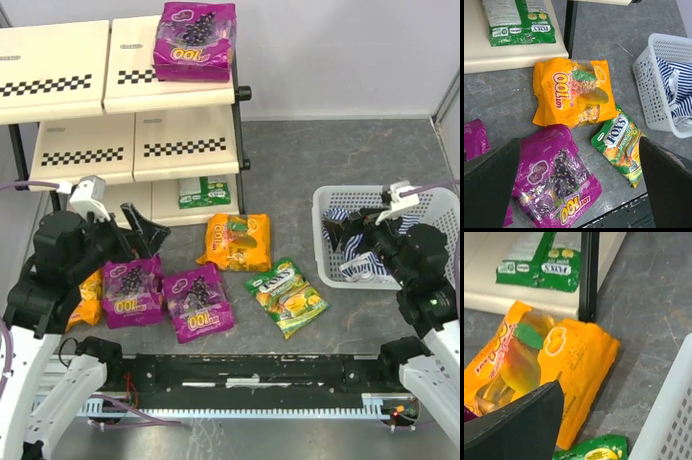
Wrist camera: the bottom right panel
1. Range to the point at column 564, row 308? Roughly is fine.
46 cm
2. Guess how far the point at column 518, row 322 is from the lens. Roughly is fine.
42 cm
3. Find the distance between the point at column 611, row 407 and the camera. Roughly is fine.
39 cm
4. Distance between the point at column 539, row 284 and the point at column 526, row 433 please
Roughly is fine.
40 cm
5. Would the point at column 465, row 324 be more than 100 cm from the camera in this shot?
no
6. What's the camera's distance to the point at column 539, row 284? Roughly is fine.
50 cm
